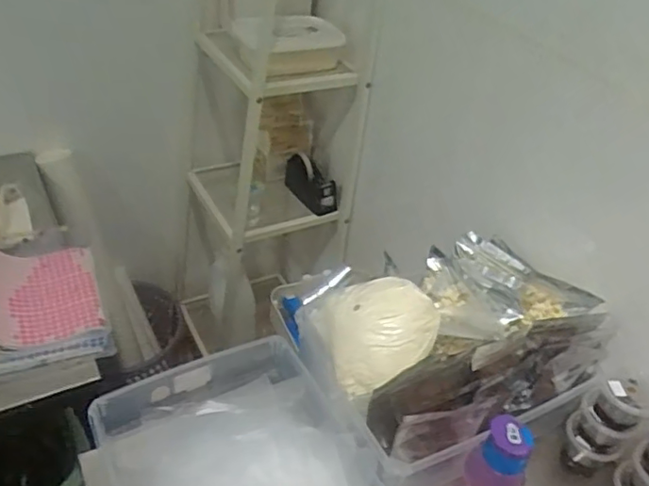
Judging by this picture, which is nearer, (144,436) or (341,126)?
(144,436)

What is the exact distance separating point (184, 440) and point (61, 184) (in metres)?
0.701

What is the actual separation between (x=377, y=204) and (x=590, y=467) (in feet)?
2.528

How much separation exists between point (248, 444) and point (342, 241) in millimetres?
798

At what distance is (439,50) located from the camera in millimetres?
1078

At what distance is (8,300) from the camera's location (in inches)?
35.77

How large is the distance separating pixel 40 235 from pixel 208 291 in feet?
1.822

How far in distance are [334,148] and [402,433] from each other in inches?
32.64

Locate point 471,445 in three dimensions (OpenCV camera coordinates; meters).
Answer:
(0.172, 0.238, 0.692)

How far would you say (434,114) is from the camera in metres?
1.221

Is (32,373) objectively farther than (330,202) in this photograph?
No

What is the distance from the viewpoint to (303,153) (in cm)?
130.5

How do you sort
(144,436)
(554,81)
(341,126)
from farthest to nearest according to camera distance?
(341,126)
(554,81)
(144,436)

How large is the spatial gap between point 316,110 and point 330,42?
23.5cm

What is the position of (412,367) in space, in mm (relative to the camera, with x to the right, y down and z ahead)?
(104, 147, 694)

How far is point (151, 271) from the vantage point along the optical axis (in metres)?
1.517

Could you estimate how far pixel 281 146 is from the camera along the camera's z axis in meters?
1.337

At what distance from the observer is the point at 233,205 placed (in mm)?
1443

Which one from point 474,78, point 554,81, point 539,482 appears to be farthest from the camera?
point 474,78

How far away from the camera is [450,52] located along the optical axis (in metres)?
1.077

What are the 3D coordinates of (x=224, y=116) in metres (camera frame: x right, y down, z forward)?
(-0.217, -0.277, 1.302)

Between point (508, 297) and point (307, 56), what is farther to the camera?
point (307, 56)

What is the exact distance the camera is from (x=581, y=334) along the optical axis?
2.533 feet
